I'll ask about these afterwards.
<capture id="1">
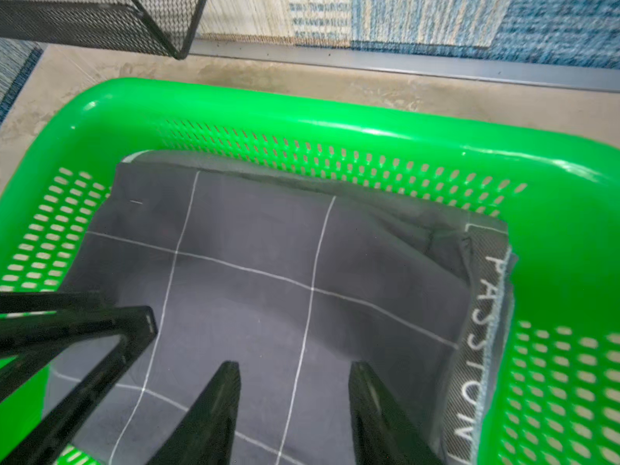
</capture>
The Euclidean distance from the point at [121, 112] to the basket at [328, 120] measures 16 centimetres.
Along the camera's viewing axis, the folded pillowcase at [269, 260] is 16 centimetres out.
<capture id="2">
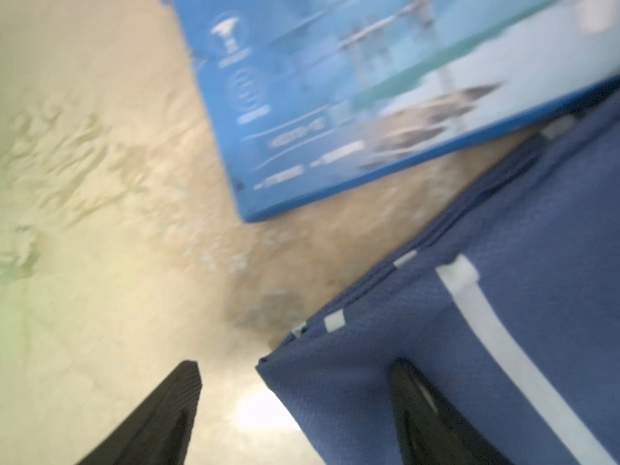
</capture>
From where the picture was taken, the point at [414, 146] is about 8 centimetres away.
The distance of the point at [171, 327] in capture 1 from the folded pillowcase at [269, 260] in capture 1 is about 8 centimetres.
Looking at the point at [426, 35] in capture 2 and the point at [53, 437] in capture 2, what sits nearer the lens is the point at [426, 35] in capture 2.
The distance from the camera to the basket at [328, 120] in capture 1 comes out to 14 centimetres.
